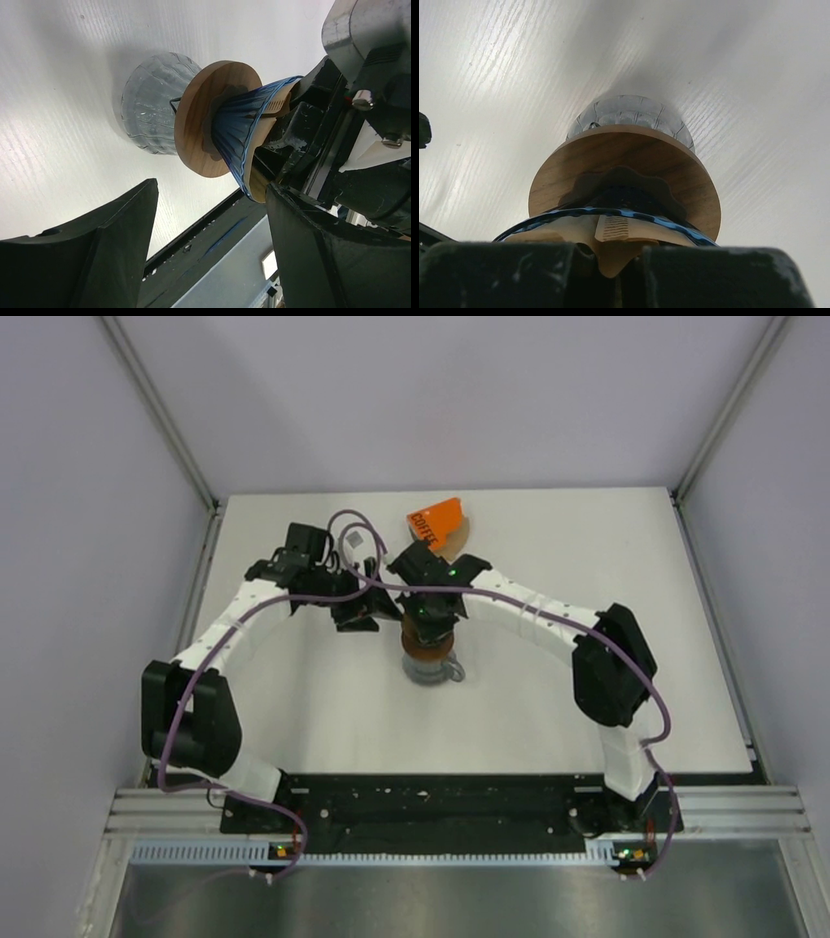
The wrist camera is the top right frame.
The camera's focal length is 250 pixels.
1. Which of the tan coffee filter seen at column 567, row 230 and the spot at pixel column 700, row 104 is at the greater distance from the camera?
spot at pixel column 700, row 104
2. Which one is less deep in the scene, the spot at pixel column 651, row 236 or the spot at pixel column 796, row 198?
spot at pixel column 651, row 236
3. Which one is closer to the lens, the spot at pixel column 794, row 176 or the spot at pixel column 606, row 153, in this image?
spot at pixel column 606, row 153
4. does the spot at pixel column 587, row 97 sit further than 13cm away from the lens
Yes
5. How far does the camera sit from the spot at pixel column 597, row 215, in centimeters?
9
6. how far apart the spot at pixel column 606, row 153 and the tan coffee filter seen at column 567, row 230
Give it in centimeters.
5
